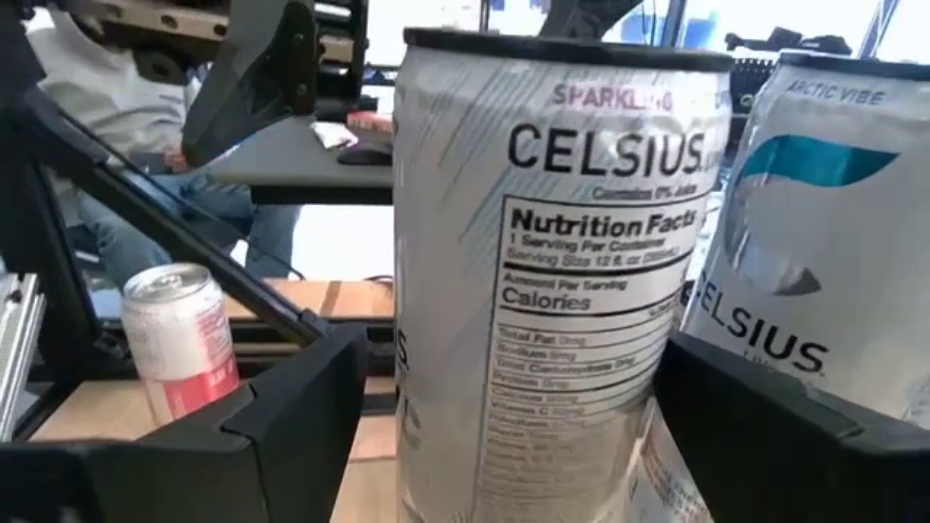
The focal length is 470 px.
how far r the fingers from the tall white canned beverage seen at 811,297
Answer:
approximately 5.8 cm
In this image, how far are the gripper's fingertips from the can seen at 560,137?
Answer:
approximately 5.9 cm
